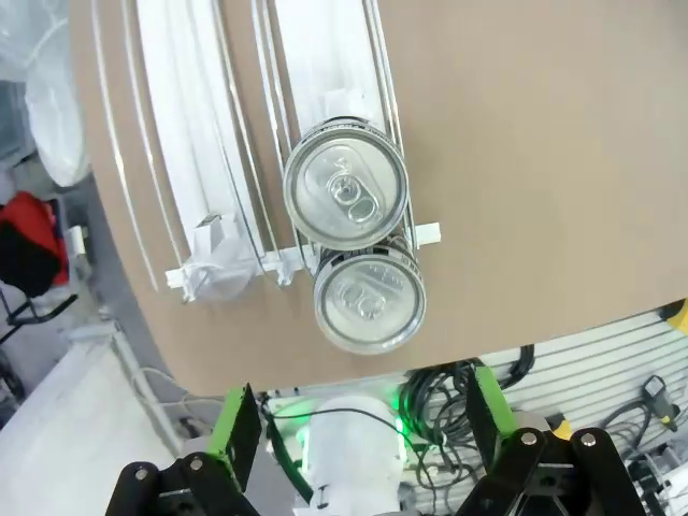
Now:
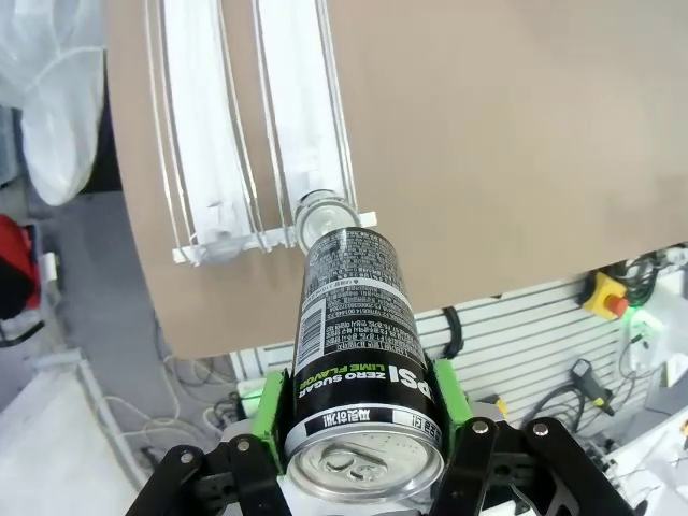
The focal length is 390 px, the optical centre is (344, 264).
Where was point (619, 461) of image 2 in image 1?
[673, 483]
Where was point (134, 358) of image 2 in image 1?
hidden
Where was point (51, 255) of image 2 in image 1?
[77, 228]
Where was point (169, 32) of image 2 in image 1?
out of view
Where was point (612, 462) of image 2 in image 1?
[667, 484]
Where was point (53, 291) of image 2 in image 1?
[82, 265]
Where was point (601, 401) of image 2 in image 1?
[667, 419]
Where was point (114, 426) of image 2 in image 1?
[151, 396]
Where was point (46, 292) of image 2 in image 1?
[75, 267]
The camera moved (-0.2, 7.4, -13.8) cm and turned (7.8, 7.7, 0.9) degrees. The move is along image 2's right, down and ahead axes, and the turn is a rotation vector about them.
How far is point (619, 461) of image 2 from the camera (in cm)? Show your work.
Match in image 1: (673, 483)
Lens distortion: too large to triangulate
Depth by eye ≈ 73.3 cm
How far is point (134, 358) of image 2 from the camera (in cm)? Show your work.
Match in image 1: hidden, so can't triangulate
Depth by eye ≈ 141.1 cm
